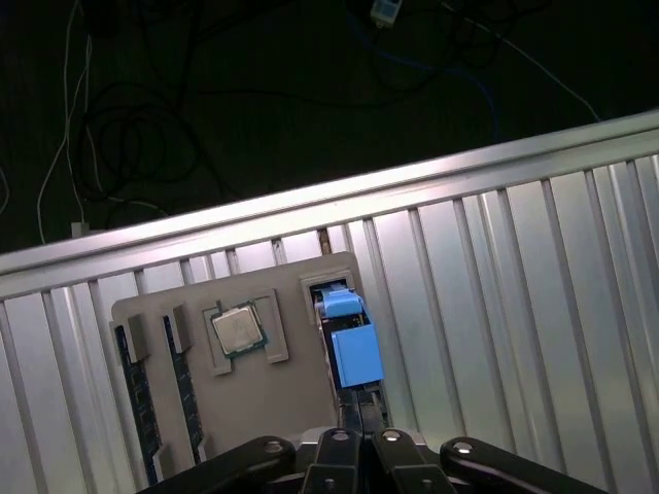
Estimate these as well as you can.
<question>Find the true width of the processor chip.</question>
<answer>3.4 centimeters</answer>
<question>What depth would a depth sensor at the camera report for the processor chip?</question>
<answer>32.5 centimeters</answer>
